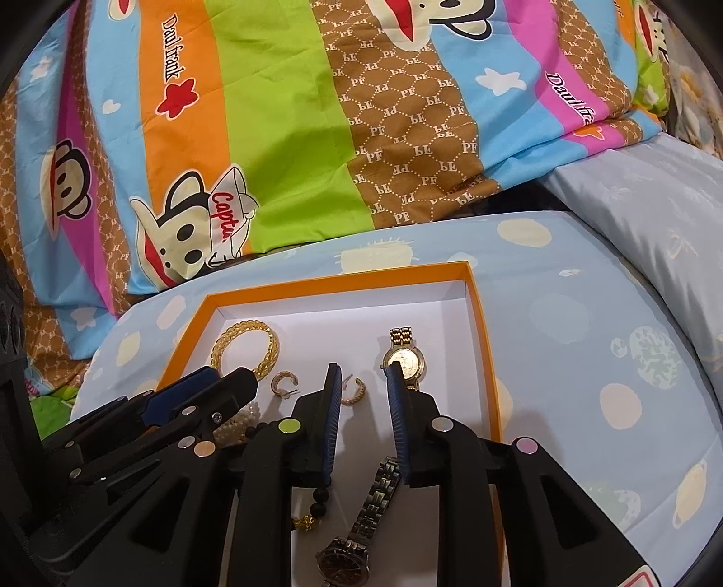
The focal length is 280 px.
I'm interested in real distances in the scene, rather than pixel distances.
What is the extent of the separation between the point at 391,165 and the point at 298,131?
0.370ft

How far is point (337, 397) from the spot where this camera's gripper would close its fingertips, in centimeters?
3.3

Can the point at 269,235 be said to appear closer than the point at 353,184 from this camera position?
No

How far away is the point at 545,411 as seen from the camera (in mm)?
113

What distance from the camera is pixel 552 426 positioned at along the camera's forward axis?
0.106 metres

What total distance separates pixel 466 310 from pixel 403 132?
22.4 centimetres

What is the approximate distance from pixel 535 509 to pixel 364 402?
11.3 centimetres

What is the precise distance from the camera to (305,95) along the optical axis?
9.95 inches

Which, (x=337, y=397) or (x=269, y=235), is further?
(x=269, y=235)

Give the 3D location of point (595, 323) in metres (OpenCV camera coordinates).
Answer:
(0.151, 0.012, 0.135)

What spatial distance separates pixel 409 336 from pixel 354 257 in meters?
0.113

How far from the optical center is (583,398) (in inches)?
4.27

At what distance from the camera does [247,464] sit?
2.38 inches

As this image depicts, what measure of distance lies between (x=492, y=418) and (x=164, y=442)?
0.126 metres

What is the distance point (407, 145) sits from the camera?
25.0 cm

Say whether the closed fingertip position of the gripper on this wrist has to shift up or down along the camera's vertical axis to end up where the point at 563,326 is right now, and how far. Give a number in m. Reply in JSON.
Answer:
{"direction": "up", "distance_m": 0.022}

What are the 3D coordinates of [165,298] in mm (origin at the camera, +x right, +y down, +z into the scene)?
(-255, -7, 295)

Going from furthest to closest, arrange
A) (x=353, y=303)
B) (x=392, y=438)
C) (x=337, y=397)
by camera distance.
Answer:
(x=353, y=303) > (x=392, y=438) > (x=337, y=397)

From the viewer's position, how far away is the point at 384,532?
0.313 ft

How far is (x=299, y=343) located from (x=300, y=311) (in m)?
0.027

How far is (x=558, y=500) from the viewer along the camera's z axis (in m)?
0.044

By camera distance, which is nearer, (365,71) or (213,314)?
(213,314)

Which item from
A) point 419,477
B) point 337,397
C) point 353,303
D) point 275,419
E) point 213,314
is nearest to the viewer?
point 419,477

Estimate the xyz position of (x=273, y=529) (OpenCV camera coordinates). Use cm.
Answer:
(-1.9, 4.7, 4.2)

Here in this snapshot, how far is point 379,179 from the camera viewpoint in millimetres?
280

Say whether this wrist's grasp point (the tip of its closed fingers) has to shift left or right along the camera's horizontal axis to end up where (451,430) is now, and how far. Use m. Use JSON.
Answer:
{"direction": "right", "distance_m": 0.025}

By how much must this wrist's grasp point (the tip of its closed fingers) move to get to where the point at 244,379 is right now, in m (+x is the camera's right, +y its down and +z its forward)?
(-0.062, 0.002, 0.001)
